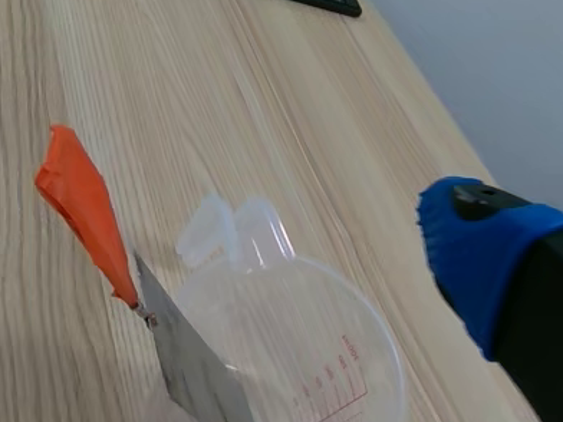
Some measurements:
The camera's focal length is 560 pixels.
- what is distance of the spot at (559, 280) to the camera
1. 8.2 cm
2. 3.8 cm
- 1.
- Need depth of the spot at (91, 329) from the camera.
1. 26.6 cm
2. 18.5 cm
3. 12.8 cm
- 1.
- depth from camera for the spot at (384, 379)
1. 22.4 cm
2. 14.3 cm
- 1.
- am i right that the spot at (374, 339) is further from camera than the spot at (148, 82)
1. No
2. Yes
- 1.
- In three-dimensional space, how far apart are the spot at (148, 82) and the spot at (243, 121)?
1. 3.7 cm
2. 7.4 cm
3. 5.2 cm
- 2.
